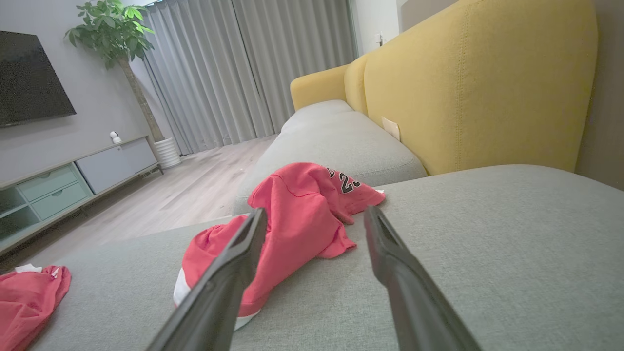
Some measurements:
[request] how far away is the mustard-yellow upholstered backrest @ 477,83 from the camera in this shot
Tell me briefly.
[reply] Somewhere near 46.9 cm.
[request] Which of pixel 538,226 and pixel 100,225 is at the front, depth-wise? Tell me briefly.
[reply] Going with pixel 538,226.
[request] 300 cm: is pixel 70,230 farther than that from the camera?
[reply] No
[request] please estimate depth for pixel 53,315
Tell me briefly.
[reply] About 30.4 cm from the camera.
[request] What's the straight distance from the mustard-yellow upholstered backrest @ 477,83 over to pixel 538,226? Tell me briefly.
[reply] Roughly 34.4 cm in a straight line.
